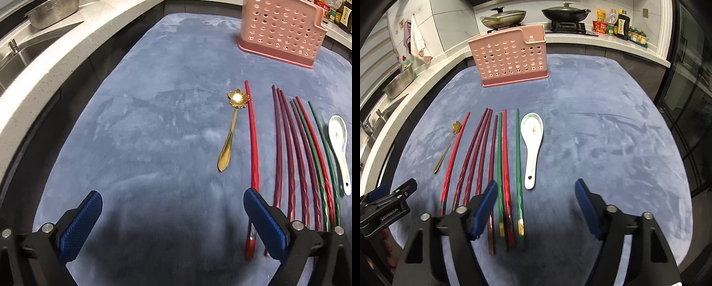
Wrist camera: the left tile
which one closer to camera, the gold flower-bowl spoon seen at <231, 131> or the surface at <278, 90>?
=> the gold flower-bowl spoon seen at <231, 131>
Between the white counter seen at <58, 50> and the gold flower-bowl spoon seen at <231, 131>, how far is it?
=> approx. 333 mm
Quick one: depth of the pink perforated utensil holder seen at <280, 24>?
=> approx. 218 mm
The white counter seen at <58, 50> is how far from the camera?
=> approx. 236 mm
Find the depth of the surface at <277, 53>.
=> approx. 275 mm
